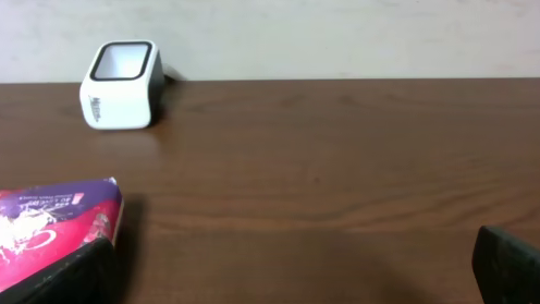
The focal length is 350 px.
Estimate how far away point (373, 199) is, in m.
0.354
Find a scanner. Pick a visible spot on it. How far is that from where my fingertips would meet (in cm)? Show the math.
Where the fingertips would meet: at (286, 265), depth: about 9.5 cm
Scanner: at (122, 85), depth: about 43.9 cm
Ahead = object depth - fingertip depth = 43.9 - 9.5 = 34.4 cm
Right of the fingertips: about -20.5 cm
Down from the fingertips: about -9.8 cm
Total distance = sqrt(ahead^2 + right^2 + down^2) = sqrt(34.4^2 + (-20.5)^2 + (-9.8)^2) = 41.2 cm
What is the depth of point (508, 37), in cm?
56.6
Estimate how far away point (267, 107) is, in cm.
52.6
